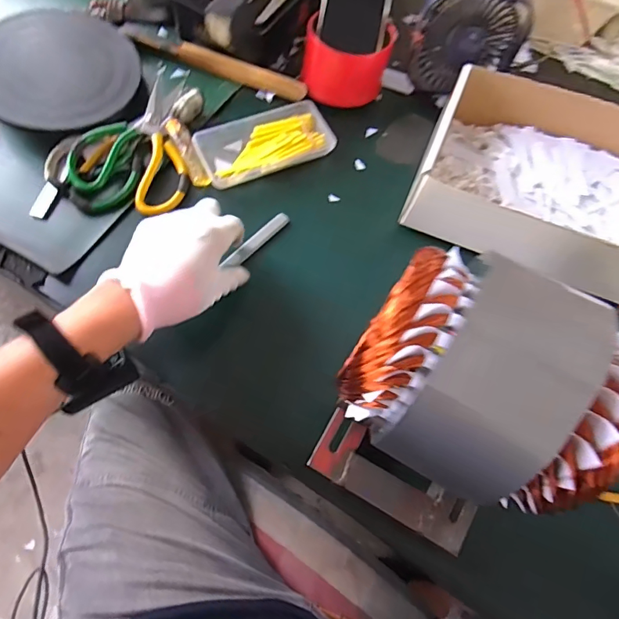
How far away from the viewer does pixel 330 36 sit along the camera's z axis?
0.55 meters

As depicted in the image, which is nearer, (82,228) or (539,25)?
(82,228)

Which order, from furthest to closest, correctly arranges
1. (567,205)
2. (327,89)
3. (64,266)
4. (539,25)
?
(539,25) → (327,89) → (567,205) → (64,266)

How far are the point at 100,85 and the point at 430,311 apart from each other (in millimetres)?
496

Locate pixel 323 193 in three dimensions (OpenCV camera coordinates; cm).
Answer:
(1.3, -13.4, 52.3)

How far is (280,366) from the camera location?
1.630 feet

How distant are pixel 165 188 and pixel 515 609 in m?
0.60

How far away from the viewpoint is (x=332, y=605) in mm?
543

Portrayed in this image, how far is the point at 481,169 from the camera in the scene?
50.4 centimetres

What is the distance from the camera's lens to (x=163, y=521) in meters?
0.47

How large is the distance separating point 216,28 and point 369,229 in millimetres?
279

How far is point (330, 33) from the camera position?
1.808 ft

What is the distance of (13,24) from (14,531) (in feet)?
3.56

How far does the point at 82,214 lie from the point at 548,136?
52.8 centimetres

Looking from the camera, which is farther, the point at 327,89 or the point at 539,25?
the point at 539,25

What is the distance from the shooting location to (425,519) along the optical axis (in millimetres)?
359

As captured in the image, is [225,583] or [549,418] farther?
[225,583]

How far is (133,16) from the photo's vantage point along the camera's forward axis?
0.62 metres

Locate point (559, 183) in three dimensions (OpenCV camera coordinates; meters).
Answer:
(0.259, -0.131, 0.505)

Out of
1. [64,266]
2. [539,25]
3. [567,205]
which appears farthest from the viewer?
[539,25]

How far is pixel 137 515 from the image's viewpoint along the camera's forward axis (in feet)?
1.51

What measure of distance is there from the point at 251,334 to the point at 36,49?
1.427 ft

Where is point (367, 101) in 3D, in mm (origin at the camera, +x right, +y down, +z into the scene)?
(70, -267, 588)
